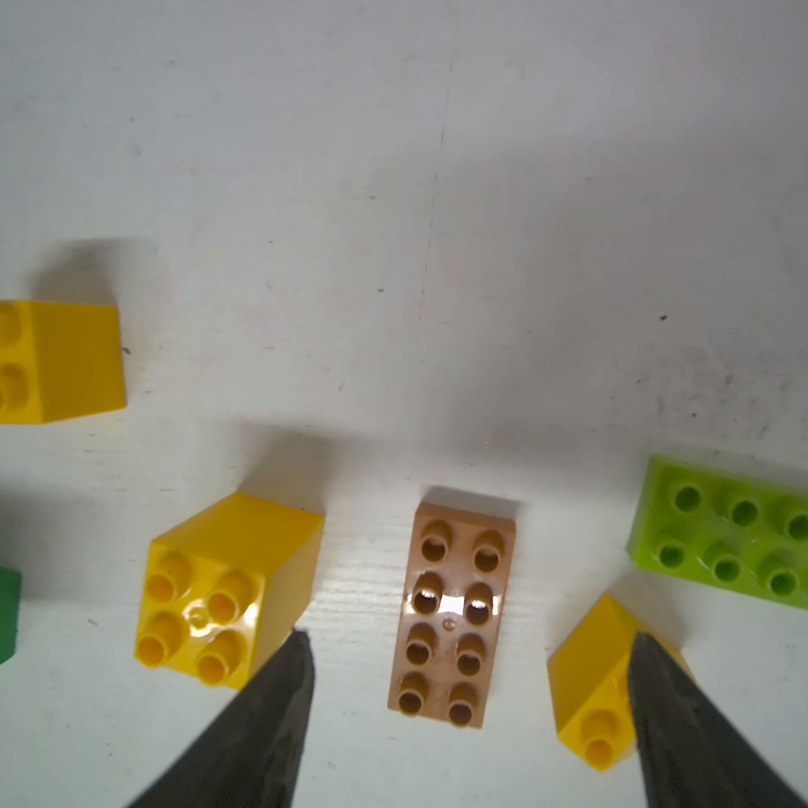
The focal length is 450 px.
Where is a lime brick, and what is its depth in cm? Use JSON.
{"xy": [755, 534], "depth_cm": 13.6}
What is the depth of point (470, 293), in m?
0.14
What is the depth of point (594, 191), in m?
0.14
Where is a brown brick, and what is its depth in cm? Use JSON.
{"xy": [452, 609], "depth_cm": 14.4}
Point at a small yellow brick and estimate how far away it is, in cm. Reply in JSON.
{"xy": [591, 677], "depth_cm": 13.1}
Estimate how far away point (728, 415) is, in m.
0.14
